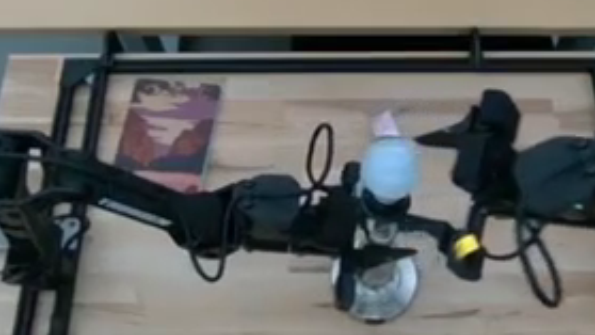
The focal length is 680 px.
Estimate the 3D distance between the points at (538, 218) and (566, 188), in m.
0.101
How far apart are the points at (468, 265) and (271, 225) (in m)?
0.239
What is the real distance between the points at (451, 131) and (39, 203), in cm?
42.6
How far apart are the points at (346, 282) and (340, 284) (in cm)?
0.8
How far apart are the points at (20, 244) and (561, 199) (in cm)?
66.9
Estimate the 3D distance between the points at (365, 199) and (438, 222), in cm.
20.9
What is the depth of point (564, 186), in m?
0.525
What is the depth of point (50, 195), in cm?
68.8
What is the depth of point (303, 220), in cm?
82.3
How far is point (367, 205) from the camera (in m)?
0.839
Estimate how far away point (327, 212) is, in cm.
79.1
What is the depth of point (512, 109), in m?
0.674
